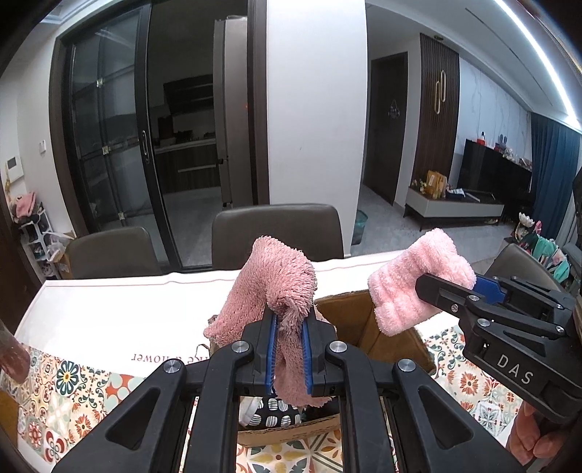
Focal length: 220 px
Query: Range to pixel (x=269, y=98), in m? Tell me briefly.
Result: About 1.00m.
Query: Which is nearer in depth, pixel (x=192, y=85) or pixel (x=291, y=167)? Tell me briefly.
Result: The closer one is pixel (x=291, y=167).
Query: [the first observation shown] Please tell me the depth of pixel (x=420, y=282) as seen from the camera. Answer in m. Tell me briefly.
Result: Estimated at 0.13m.
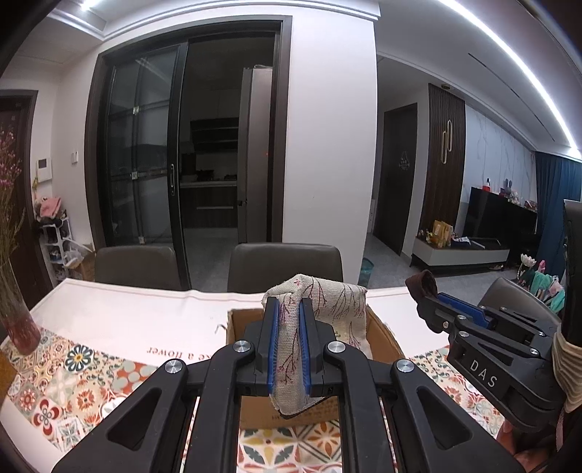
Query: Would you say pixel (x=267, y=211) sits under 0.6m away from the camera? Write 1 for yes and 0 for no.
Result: 0
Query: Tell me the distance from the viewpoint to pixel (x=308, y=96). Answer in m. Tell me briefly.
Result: Around 1.13m.
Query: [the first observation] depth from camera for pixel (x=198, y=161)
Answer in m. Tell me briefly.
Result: The depth is 2.83m.
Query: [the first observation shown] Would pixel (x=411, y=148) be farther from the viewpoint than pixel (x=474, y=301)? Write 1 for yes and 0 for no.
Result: 1
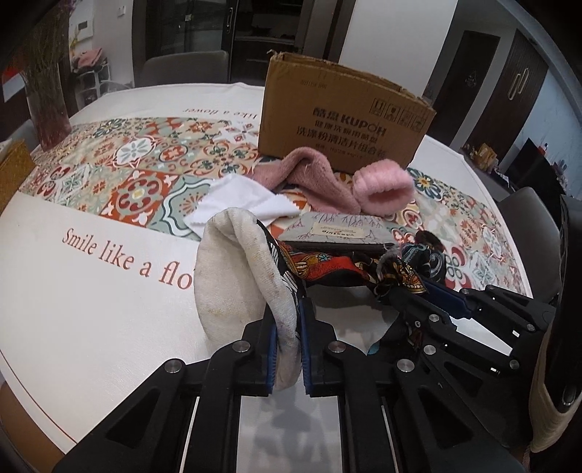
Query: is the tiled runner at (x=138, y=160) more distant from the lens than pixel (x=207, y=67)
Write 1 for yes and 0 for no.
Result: 0
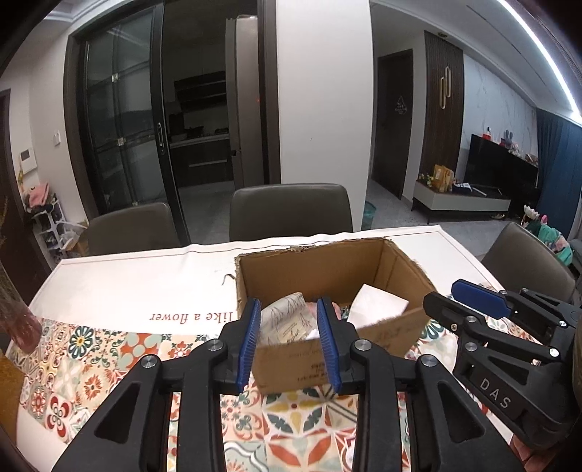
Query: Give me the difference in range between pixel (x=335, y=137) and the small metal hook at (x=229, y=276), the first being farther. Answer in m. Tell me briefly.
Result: 0.73m.
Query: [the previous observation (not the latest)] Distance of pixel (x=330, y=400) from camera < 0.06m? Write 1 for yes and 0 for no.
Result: 0
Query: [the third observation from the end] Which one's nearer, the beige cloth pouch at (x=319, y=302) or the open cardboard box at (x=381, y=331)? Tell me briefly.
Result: The nearer one is the beige cloth pouch.
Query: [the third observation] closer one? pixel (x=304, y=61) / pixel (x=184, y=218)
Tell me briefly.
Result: I'd say pixel (x=184, y=218).
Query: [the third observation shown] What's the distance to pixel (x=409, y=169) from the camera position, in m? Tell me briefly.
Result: Maybe 0.39m.
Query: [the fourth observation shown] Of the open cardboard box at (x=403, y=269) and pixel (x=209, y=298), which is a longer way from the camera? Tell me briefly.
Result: pixel (x=209, y=298)
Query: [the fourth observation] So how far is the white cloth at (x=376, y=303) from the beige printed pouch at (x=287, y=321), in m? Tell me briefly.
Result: Close to 0.13m.
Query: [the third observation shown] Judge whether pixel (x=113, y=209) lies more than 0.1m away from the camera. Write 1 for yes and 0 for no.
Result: 1
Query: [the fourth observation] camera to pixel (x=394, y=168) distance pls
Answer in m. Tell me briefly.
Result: Approximately 2.74m.
